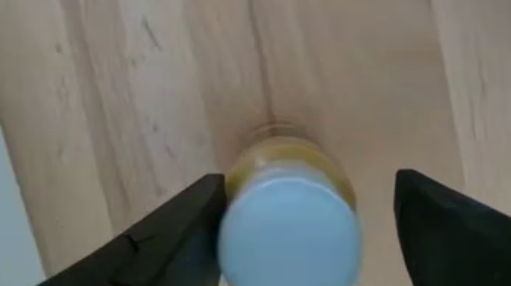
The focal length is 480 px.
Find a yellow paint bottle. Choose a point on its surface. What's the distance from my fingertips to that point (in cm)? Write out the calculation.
Where the fingertips would meet: pixel (308, 187), depth ≈ 11.0 cm
Yellow paint bottle: pixel (287, 220), depth ≈ 8.9 cm
Forward = object depth − fingertip depth = 8.9 − 11.0 = -2.1 cm
Right of the fingertips ≈ -0.6 cm
Down from the fingertips ≈ 0.3 cm
Straight-line distance = √(forward² + right² + down²) = √((-2.1)² + (-0.6)² + 0.3²) = 2.2 cm
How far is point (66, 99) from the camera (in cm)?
18.6
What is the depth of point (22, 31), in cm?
18.5
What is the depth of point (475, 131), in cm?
18.6
